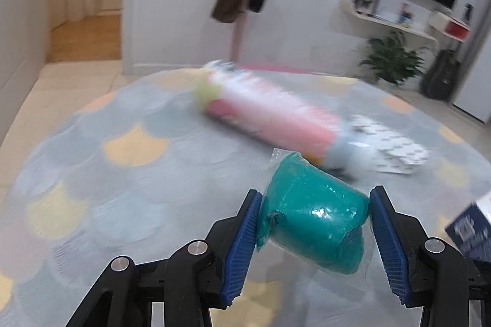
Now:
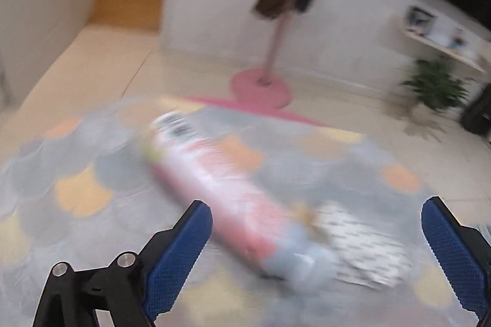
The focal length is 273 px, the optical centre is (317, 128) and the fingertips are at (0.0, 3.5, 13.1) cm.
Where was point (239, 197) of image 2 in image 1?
[297, 103]
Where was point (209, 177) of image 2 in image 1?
[268, 94]
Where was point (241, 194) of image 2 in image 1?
[298, 102]
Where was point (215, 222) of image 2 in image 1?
[279, 130]
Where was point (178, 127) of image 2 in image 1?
[229, 67]
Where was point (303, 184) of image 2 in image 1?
[328, 108]
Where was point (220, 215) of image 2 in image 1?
[283, 121]
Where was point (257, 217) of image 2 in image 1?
[317, 115]
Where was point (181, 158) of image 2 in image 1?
[240, 86]
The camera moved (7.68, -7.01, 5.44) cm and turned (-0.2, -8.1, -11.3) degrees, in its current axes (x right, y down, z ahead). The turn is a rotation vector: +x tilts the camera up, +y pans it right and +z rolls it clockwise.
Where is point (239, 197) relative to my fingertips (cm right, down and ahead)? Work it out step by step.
Same point in image 1: (297, 103)
Lens distortion: small
With the camera's turn undone = (297, 103) rotated by (0.2, 8.1, 11.3) degrees = (341, 102)
Parallax in x = 341 − 239 = 102 px
Pixels from centre = 341 − 317 = 24 px
Depth = (focal length × move right − pixels from centre × move ahead) / parallax = (273 × 7.68 − 24 × 5.44) / 102 = (2096.64 − 130.56) / 102 = 1966.08 / 102 = 19.3 cm
Right of the camera ≈ -5.9 cm
Down from the camera ≈ 5.2 cm
From the fingertips = (right, down, depth) − fingertips = (-5.9, 5.2, 19.3) − (0.0, 3.5, 13.1) = (-5.9, 1.7, 6.2) cm
Would the fingertips close on that exact spot? no
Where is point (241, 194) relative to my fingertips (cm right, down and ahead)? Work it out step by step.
Same point in image 1: (298, 102)
Lens distortion: small
With the camera's turn undone = (298, 102) rotated by (0.2, 8.1, 11.3) degrees = (342, 102)
Parallax in x = 342 − 241 = 101 px
Pixels from centre = 342 − 317 = 25 px
Depth = (focal length × move right − pixels from centre × move ahead) / parallax = (273 × 7.68 − 25 × 5.44) / 101 = (2096.64 − 136) / 101 = 1960.64 / 101 = 19.4 cm
Right of the camera ≈ -5.7 cm
Down from the camera ≈ 5.0 cm
From the fingertips = (right, down, depth) − fingertips = (-5.7, 5.0, 19.4) − (0.0, 3.5, 13.1) = (-5.7, 1.5, 6.3) cm
Would the fingertips close on that exact spot? no
